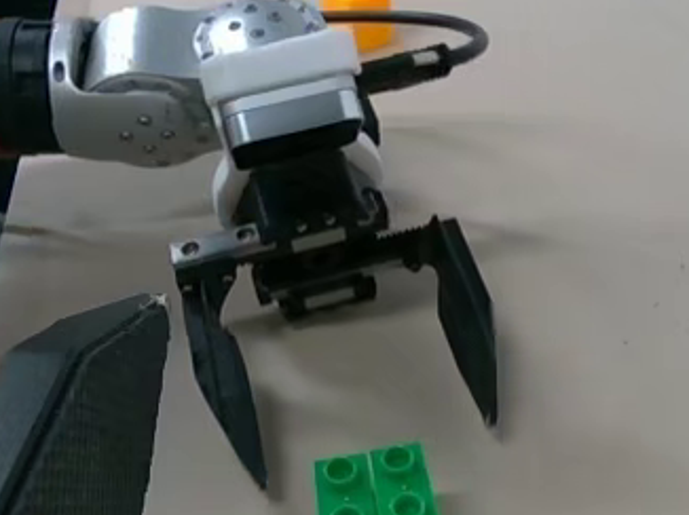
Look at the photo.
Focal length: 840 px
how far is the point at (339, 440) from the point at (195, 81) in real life 146 mm.
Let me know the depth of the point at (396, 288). 349 mm.
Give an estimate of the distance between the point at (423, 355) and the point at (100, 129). 158 mm.
